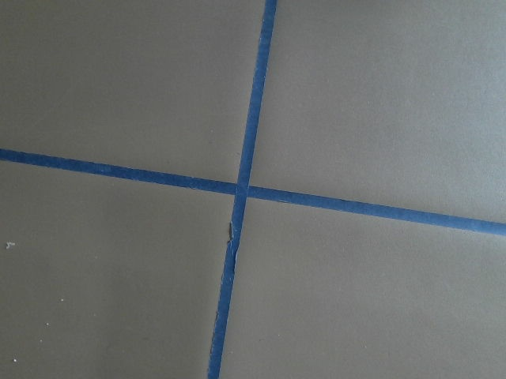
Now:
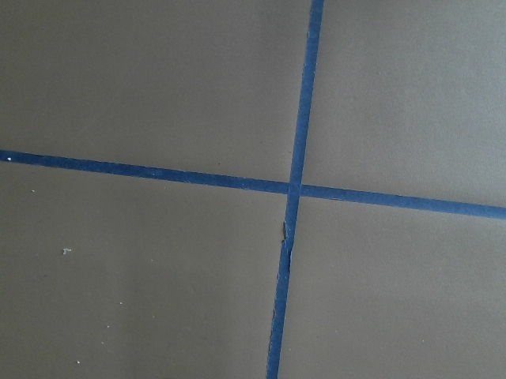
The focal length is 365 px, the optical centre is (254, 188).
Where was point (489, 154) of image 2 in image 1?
[431, 162]
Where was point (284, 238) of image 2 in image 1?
[230, 238]
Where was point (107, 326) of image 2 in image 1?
[47, 323]
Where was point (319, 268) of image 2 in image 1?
[264, 270]
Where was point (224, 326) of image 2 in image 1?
[166, 327]
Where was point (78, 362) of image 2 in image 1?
[15, 360]
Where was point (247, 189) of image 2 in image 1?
[195, 188]
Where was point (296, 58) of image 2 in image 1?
[248, 62]
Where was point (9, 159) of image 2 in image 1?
out of view
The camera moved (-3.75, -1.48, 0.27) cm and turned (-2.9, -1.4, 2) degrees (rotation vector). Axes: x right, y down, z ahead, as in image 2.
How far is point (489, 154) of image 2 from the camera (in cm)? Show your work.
Same point in image 1: (431, 162)
Lens distortion: small
With the camera's turn undone = (431, 162) rotated by (2.9, 1.4, -2) degrees = (442, 136)
Disparity in x = 442 - 489 = -47 px
Pixels from centre = 442 - 254 = 188 px
Depth = (focal length * move right - pixels from centre * move ahead) / disparity = (365 * (-3.75) - 188 * 0.27) / (-47) = (-1368.75 - 50.76) / (-47) = -1419.51 / (-47) = 30.2 cm
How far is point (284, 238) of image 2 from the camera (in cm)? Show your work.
Same point in image 1: (230, 238)
Lens distortion: small
With the camera's turn undone = (230, 238) rotated by (2.9, 1.4, -2) degrees = (240, 220)
Disparity in x = 240 - 284 = -44 px
Pixels from centre = 240 - 254 = -14 px
Depth = (focal length * move right - pixels from centre * move ahead) / disparity = (365 * (-3.75) - (-14) * 0.27) / (-44) = (-1368.75 - (-3.78)) / (-44) = -1364.97 / (-44) = 31.0 cm
